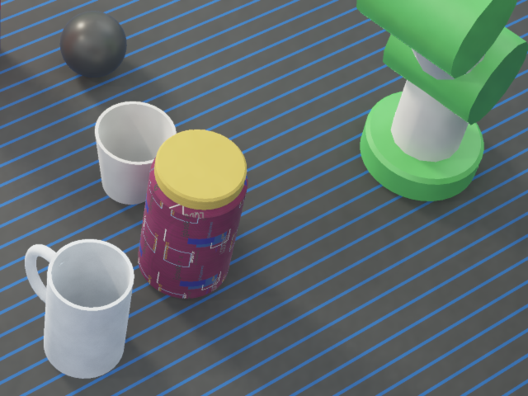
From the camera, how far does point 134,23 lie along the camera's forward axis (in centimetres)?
154.5

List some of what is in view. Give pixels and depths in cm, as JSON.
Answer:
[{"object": "jar", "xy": [192, 213], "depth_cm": 124.1}, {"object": "ball", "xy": [93, 44], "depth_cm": 144.0}]

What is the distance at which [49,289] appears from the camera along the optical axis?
1.208 meters

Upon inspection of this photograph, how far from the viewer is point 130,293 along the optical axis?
1221 millimetres

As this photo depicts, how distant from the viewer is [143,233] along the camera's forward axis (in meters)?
1.312

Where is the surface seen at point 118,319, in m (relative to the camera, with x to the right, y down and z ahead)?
(-0.122, 0.102, 1.227)

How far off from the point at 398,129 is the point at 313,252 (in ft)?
0.496

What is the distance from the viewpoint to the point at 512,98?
1.561 m

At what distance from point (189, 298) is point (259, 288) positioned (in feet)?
0.227

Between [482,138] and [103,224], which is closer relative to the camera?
[103,224]

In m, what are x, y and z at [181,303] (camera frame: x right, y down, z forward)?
(-0.076, 0.096, 1.343)

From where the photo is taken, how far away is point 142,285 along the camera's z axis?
53.11 inches

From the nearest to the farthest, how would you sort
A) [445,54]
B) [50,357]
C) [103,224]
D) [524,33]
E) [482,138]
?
[445,54] < [50,357] < [103,224] < [482,138] < [524,33]

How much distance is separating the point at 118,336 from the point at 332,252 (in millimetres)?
251

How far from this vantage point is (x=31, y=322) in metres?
1.308

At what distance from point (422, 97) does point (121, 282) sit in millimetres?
342

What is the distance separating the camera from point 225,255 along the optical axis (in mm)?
1313
